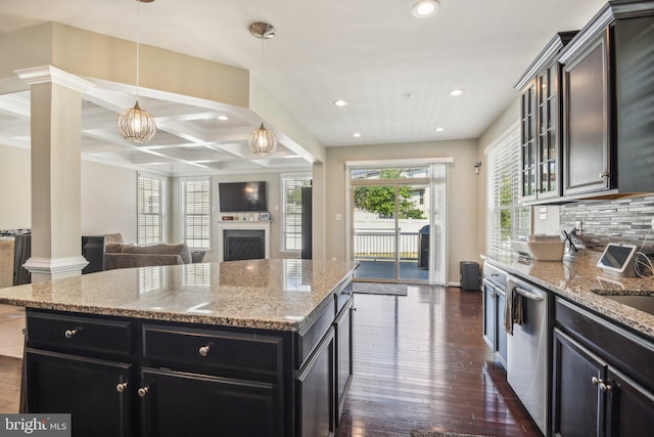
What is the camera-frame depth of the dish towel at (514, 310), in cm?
199.7
